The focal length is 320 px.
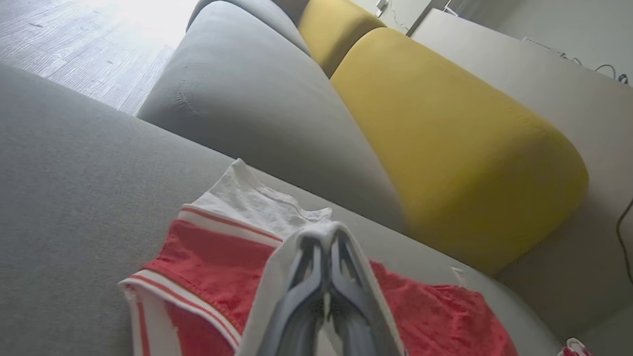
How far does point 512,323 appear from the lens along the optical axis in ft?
1.558

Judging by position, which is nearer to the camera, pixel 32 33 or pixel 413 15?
pixel 32 33

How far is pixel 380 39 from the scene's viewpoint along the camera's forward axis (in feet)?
4.447

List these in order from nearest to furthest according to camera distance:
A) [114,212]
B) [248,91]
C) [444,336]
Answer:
[114,212] < [444,336] < [248,91]

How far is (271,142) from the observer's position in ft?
1.858

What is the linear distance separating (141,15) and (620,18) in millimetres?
2090

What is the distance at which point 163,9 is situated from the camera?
200.1 centimetres

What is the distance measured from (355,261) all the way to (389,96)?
3.495 ft

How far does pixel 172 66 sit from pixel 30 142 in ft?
1.477

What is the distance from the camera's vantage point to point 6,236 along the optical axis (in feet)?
0.535

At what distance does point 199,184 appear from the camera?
294mm

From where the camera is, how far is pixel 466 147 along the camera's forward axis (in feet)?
2.402

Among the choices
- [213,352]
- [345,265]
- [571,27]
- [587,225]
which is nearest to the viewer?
[345,265]

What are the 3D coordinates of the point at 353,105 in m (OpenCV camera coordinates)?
(0.145, -0.276, 1.258)

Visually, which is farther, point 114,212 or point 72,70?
point 72,70

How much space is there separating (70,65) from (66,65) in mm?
16

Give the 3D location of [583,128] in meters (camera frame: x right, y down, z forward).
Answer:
(0.707, -0.133, 0.819)

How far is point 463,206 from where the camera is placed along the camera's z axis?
2.285 ft

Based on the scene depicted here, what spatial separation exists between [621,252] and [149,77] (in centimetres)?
151.0

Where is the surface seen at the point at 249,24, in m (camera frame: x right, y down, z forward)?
(-0.228, -0.525, 1.147)

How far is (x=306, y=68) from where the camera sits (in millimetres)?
1153

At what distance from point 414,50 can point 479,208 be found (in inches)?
27.15

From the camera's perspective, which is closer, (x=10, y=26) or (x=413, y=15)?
(x=10, y=26)
